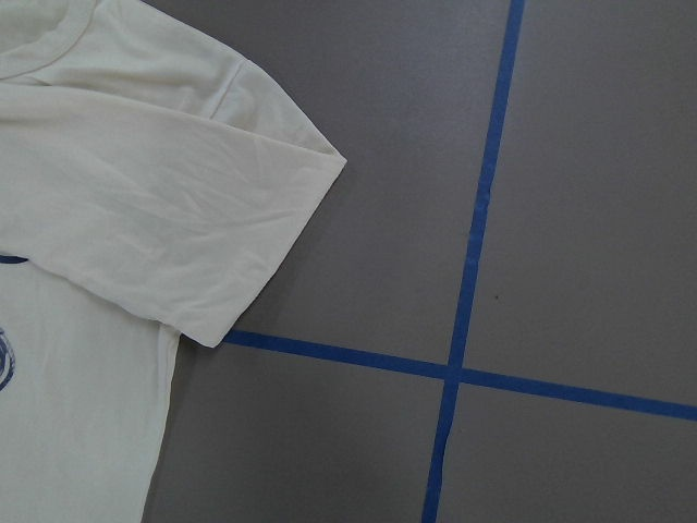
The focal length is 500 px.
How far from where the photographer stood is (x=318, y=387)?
1.125 feet

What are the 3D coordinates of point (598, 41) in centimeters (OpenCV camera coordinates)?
(17.7, -15.5, 35.8)

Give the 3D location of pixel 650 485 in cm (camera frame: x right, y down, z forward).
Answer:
(20.8, 15.6, 34.6)

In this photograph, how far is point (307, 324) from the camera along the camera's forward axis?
0.345 meters

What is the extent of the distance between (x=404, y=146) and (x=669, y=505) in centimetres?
30.9

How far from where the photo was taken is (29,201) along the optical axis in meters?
0.341

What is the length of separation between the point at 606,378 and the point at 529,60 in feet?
0.751

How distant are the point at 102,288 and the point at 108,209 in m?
0.053

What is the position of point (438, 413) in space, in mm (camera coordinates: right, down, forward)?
(60, 105, 344)

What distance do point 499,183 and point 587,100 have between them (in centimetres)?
8.7

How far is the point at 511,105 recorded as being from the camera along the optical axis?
0.354 m

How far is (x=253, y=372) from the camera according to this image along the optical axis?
34.3cm

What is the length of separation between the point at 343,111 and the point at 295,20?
0.240 feet

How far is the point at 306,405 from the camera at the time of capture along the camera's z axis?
342 mm

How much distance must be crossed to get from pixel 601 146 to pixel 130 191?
12.95 inches

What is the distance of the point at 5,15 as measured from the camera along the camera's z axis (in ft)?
1.140

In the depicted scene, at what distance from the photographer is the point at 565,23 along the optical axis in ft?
1.173

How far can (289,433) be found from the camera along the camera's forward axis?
341 millimetres
